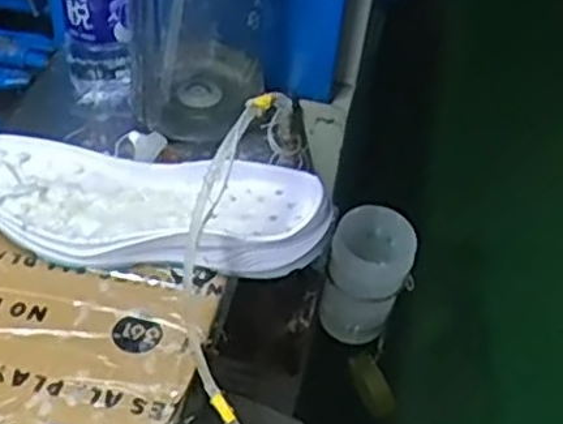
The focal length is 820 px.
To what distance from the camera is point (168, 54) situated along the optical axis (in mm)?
698

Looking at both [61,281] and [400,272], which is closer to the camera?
[61,281]

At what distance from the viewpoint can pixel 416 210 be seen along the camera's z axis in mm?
2122

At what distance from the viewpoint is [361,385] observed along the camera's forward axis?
966mm

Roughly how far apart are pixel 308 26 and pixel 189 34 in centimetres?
12.2

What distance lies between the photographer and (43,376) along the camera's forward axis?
538mm

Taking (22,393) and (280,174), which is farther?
(280,174)

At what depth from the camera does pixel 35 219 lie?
60.3 cm

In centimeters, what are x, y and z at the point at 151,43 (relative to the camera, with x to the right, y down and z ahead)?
(-10.8, -14.0, 68.8)

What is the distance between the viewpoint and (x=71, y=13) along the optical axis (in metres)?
0.705

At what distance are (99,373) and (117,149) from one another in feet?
0.795

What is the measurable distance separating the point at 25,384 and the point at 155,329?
0.095 m

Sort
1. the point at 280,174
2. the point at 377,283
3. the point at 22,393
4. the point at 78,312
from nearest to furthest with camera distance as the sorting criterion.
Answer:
the point at 22,393 < the point at 78,312 < the point at 280,174 < the point at 377,283

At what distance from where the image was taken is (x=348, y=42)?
796 mm

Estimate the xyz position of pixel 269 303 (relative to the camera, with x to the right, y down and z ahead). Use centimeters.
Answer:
(-1.2, 8.8, 78.3)

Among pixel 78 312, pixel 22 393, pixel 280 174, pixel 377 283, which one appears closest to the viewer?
pixel 22 393

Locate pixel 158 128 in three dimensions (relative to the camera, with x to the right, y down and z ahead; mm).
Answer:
(-109, -73, 725)

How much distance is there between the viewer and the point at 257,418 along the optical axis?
108.2cm

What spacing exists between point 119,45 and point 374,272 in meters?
0.305

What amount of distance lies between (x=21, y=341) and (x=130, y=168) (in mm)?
168

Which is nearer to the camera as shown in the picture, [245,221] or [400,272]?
[245,221]

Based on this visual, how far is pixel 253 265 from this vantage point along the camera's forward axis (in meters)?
0.604

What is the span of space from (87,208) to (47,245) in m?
0.048
